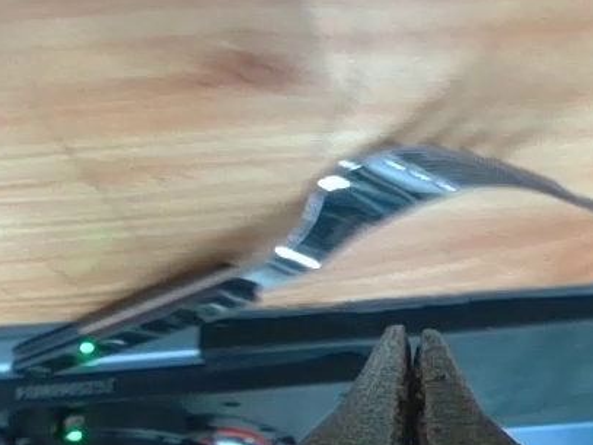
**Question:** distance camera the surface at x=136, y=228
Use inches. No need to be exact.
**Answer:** 9 inches

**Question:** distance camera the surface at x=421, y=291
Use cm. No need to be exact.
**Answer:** 26 centimetres

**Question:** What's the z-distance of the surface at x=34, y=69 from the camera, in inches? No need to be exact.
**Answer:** 6 inches

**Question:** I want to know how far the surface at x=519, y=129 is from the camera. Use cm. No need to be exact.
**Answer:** 17 centimetres

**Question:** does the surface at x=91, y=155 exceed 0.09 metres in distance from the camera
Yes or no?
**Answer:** yes

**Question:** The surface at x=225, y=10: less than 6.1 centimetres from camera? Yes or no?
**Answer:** no

